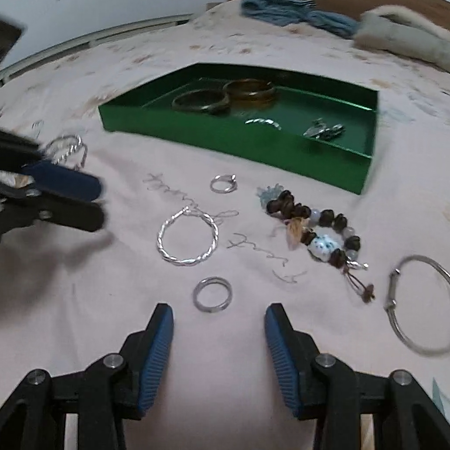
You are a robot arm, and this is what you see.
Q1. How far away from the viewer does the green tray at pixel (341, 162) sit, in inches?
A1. 6.9 in.

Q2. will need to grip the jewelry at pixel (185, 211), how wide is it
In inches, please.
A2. 1.6 in.

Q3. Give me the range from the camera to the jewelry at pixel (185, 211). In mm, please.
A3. 178 mm.

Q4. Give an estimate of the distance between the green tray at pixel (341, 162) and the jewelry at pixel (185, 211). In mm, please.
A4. 117 mm.

